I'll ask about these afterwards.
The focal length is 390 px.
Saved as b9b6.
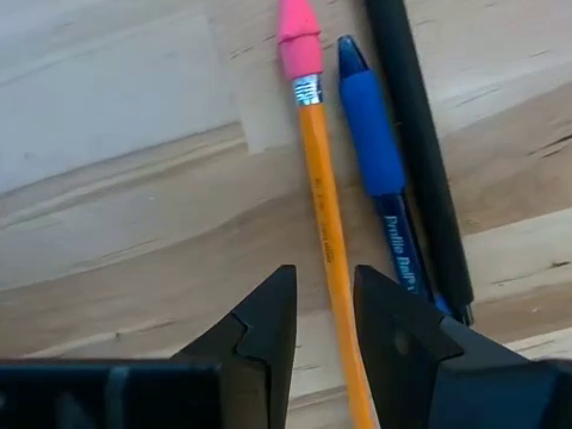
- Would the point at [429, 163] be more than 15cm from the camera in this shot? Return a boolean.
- False
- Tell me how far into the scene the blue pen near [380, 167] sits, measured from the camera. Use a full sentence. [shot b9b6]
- Seen from the camera, the blue pen near [380, 167] lies at a depth of 11.0cm.
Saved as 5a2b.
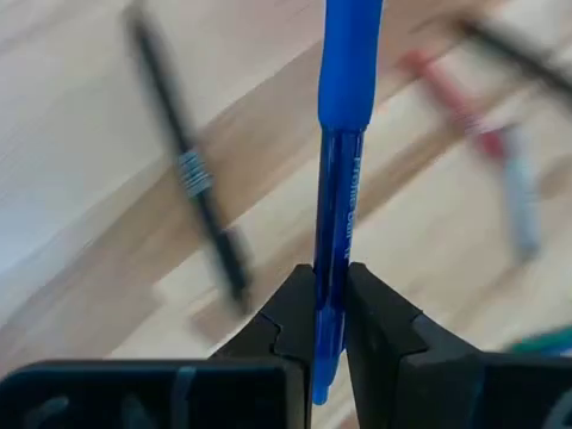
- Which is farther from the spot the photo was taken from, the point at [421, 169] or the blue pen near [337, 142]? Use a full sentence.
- Checking the point at [421, 169] against the blue pen near [337, 142], the farther from the camera turns out to be the point at [421, 169].
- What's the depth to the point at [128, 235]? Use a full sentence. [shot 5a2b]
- From the look of it, the point at [128, 235] is 17.2cm from the camera.
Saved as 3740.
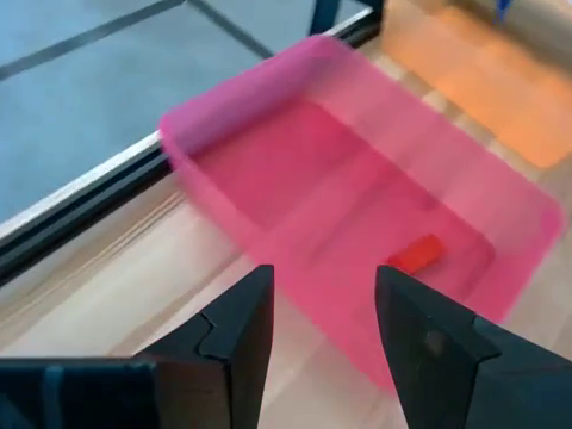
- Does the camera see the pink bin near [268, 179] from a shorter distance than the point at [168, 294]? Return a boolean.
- False
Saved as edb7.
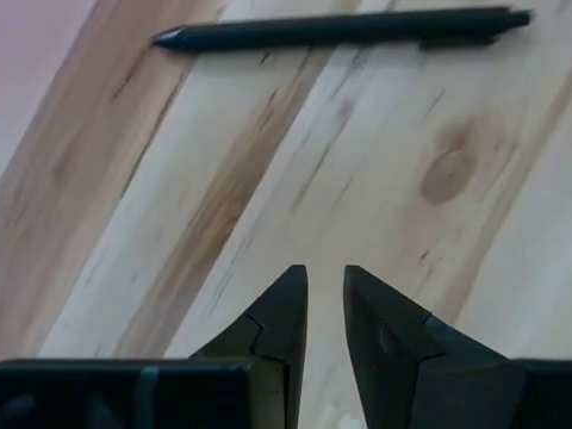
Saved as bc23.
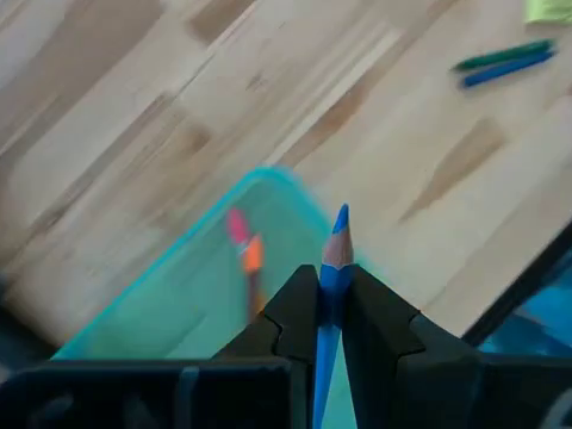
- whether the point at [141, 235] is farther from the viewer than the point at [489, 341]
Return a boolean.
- False
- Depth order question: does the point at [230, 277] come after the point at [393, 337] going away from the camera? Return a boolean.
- True
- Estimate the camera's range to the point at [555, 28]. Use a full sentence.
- The point at [555, 28] lies at roughly 30.7cm from the camera.
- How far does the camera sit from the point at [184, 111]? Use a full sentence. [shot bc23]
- The point at [184, 111] has a depth from the camera of 26.7cm.
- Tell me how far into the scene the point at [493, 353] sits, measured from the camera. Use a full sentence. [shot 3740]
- The point at [493, 353] sits 5.9cm from the camera.
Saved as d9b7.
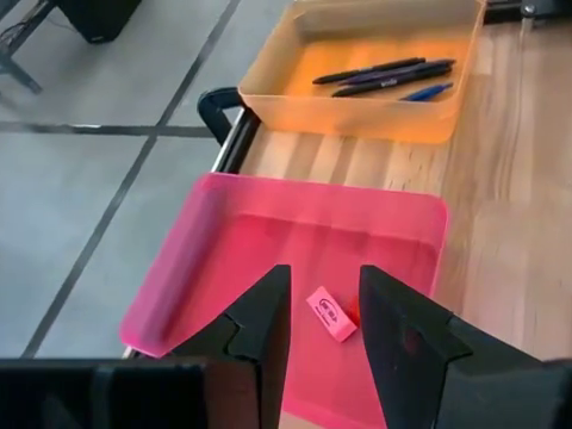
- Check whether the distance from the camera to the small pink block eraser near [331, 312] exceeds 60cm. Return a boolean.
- False
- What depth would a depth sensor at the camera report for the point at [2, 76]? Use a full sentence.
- The depth at the point at [2, 76] is 352.6cm.
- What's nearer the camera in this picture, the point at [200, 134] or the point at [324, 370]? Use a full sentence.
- Of the point at [200, 134] and the point at [324, 370], the camera is closer to the point at [324, 370].
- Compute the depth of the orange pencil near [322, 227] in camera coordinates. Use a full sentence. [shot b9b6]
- Measured from the camera, the orange pencil near [322, 227] is 11.4cm away.
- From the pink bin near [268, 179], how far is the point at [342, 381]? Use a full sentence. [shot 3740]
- A straight line from the pink bin near [268, 179] to the point at [342, 381] would be 17.0cm long.
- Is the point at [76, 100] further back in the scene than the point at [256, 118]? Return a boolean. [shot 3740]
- True
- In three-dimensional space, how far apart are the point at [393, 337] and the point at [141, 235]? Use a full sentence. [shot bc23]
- The straight-line distance between the point at [393, 337] and the point at [141, 235] is 24.3cm.
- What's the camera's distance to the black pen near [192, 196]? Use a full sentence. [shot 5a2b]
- The black pen near [192, 196] appears at a camera distance of 17.8cm.
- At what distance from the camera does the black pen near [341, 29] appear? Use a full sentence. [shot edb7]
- The black pen near [341, 29] has a depth from the camera of 14.6cm.
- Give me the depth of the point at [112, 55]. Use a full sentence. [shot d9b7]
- The point at [112, 55] is at a depth of 298.5cm.
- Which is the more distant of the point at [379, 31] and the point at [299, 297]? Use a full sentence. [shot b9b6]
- Ranking the point at [379, 31] and the point at [299, 297] by depth, the farther comes out as the point at [299, 297].
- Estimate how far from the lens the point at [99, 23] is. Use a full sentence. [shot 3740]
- The photo places the point at [99, 23] at a depth of 178.8cm.
